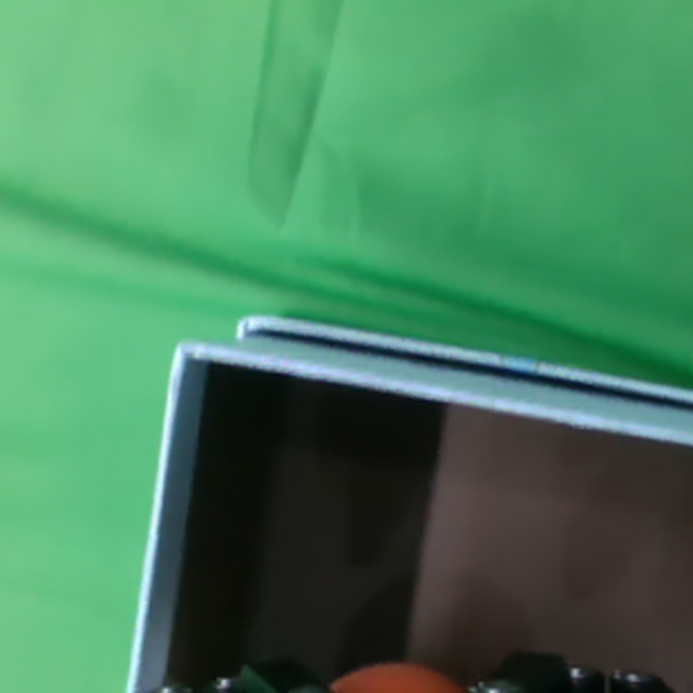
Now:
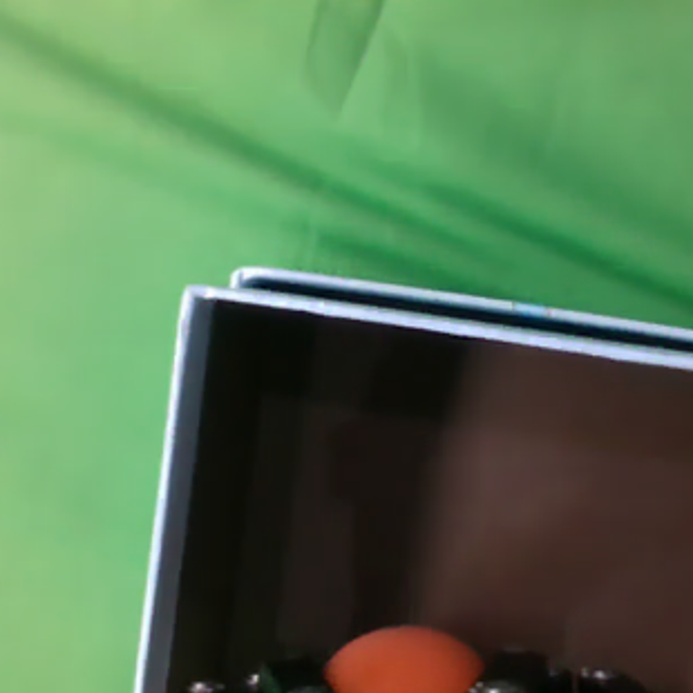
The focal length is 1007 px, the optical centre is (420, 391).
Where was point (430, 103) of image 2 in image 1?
[367, 200]
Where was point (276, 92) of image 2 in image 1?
[225, 210]
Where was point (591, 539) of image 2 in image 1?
[577, 591]
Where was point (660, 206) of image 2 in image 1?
[595, 264]
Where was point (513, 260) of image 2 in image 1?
[464, 334]
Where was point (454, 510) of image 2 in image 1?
[443, 579]
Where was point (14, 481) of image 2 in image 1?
[34, 603]
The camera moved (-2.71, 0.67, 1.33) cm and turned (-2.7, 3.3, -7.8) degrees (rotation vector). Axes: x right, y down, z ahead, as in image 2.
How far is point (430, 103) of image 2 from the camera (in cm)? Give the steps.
Match in image 1: (367, 200)
Lens distortion: small
Corrected for the turn = (367, 200) rotated by (2.7, -3.3, 7.8) degrees = (338, 140)
Shift in x = 338 - 430 = -92 px
Pixels from centre = 338 - 420 = -82 px
Depth = (focal length * move right - pixels from centre * move ahead) / shift = (1007 * (-2.71) - (-82) * 1.33) / (-92) = (-2728.97 - (-109.06)) / (-92) = -2619.91 / (-92) = 28.5 cm
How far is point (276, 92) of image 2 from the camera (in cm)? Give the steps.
Match in image 1: (225, 210)
Lens distortion: small
Corrected for the turn = (225, 210) rotated by (2.7, -3.3, 7.8) degrees = (192, 129)
Shift in x = 192 - 276 = -84 px
Pixels from centre = 192 - 420 = -228 px
Depth = (focal length * move right - pixels from centre * move ahead) / shift = (1007 * (-2.71) - (-228) * 1.33) / (-84) = (-2728.97 - (-303.24)) / (-84) = -2425.73 / (-84) = 28.9 cm
